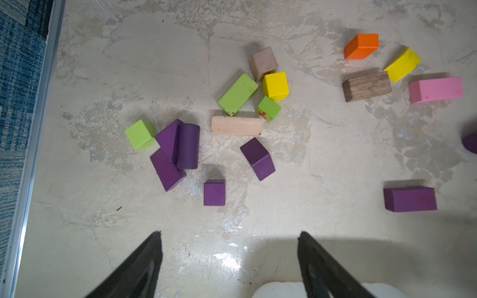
Width of the small purple cube located at column 214, row 186 greater than 0.041 m?
A: Yes
B: No

B

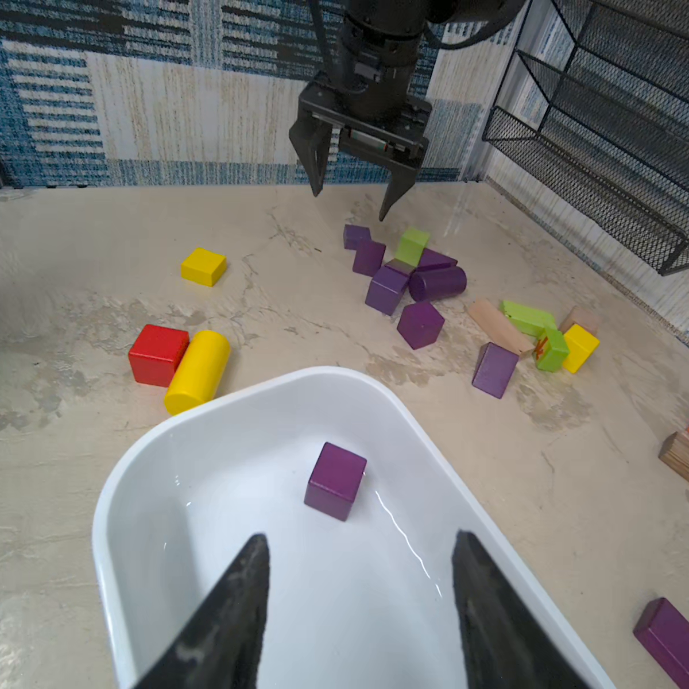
Width of the red block located at column 160, row 345 greater than 0.07 m?
A: No
B: Yes

A

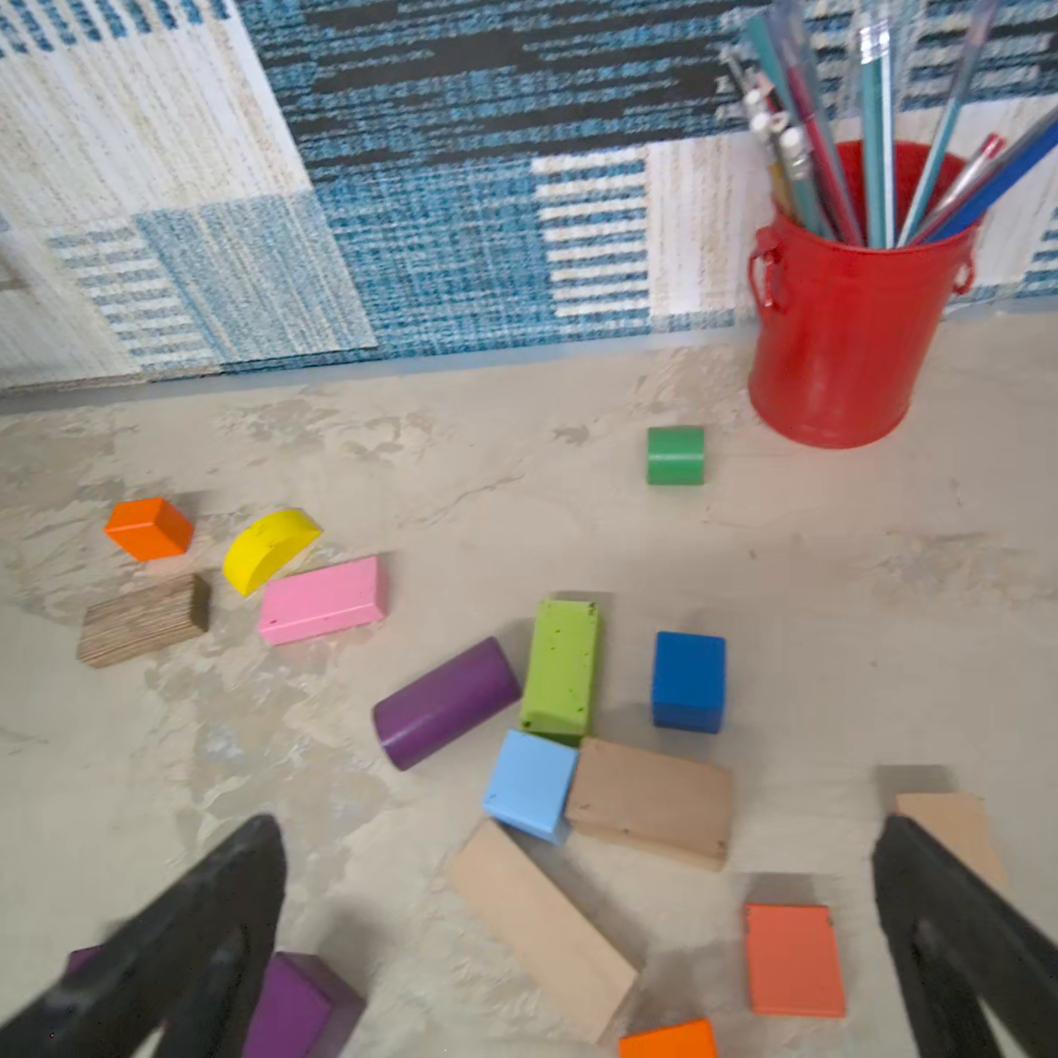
Width of the purple bar located at column 457, row 696 greater than 0.01 m?
A: No
B: Yes

B

